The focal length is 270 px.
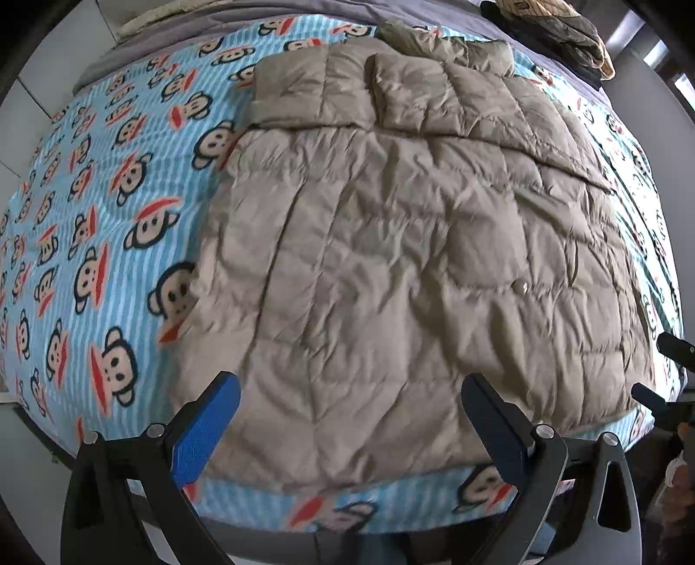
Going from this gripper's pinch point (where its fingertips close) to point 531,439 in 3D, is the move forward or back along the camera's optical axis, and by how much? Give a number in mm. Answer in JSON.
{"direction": "back", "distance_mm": 73}

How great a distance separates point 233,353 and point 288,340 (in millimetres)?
41

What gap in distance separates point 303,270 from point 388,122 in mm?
185

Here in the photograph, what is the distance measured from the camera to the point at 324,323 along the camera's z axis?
18.8cm

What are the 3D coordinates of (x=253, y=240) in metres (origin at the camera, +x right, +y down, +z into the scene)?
(-0.078, -0.046, 0.202)

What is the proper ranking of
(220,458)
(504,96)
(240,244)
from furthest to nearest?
1. (504,96)
2. (240,244)
3. (220,458)

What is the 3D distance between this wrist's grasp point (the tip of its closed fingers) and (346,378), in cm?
4.9

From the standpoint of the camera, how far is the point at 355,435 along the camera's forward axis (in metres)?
0.161

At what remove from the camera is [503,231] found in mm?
202

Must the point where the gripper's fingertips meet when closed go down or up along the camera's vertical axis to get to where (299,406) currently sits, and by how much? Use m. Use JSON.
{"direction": "down", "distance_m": 0.037}

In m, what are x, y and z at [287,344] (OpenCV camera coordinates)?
(-0.044, 0.033, 0.181)

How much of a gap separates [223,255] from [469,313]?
0.198 meters

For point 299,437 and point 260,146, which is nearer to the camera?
point 299,437

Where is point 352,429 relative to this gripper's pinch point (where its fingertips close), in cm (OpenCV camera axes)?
(0.2, 5.3, 3.2)

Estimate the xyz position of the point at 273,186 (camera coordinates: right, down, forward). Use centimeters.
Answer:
(-6.8, -9.8, 21.6)

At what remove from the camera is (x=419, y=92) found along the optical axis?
24.0 centimetres

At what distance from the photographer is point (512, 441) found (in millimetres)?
61

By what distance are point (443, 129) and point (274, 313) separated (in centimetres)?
25.7

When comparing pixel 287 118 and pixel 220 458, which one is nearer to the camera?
pixel 220 458

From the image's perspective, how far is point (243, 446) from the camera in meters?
0.147

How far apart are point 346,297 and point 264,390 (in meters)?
0.088

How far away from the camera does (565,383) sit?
0.164m

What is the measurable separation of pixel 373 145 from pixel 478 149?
0.389 ft

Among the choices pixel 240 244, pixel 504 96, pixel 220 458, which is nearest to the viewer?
pixel 220 458

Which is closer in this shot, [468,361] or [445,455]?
[445,455]

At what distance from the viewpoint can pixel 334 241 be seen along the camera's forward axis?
20.9 centimetres

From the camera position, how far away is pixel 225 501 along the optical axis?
159 millimetres
